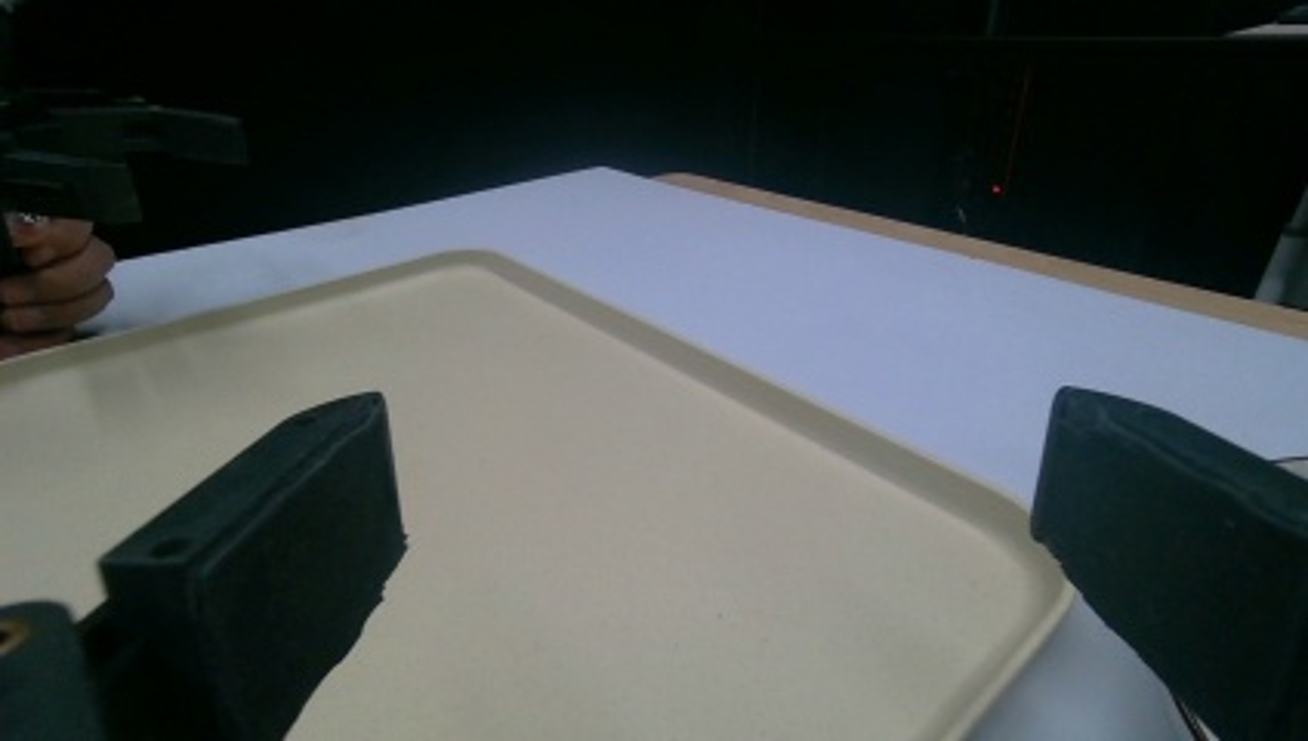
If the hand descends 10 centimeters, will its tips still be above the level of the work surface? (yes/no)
no
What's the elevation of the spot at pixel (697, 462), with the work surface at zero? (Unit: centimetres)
0.0 centimeters
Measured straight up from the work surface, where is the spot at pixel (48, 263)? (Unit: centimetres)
4.9 centimeters
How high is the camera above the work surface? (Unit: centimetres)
14.6 centimeters
